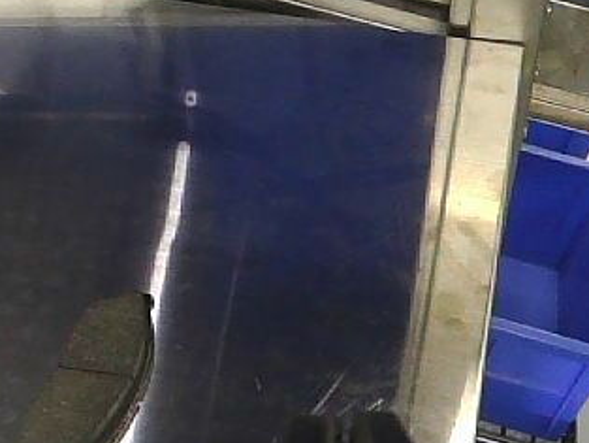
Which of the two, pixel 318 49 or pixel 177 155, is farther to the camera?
pixel 318 49

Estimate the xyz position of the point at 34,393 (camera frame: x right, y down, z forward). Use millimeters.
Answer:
(-111, 74, 407)

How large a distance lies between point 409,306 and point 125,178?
0.596 feet

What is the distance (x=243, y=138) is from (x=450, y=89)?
14.4 centimetres

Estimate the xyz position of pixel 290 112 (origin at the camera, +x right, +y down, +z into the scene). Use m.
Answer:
(-0.002, -0.068, 0.586)

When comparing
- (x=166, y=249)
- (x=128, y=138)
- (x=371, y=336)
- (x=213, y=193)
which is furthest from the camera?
(x=128, y=138)

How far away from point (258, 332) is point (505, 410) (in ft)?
2.566

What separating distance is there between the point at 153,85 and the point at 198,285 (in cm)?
19.2

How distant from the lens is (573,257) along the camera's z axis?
136.1cm

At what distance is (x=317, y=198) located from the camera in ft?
1.704

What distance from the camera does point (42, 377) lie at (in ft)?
1.357

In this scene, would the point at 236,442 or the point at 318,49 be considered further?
the point at 318,49

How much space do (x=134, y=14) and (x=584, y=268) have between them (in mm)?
822

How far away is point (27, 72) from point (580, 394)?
2.481 ft

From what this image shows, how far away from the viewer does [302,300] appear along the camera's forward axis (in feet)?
1.494

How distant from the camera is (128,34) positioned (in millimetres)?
654

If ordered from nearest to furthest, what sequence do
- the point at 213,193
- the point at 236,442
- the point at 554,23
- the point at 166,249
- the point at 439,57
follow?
the point at 236,442 < the point at 166,249 < the point at 213,193 < the point at 439,57 < the point at 554,23

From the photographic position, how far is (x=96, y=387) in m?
0.392

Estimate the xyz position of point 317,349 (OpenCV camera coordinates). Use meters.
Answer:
(0.011, 0.060, 0.430)

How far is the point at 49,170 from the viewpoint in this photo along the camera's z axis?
534 mm

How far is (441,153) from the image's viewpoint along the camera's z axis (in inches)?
21.80

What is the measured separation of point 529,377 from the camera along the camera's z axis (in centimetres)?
109.0

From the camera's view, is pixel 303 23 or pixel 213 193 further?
pixel 303 23
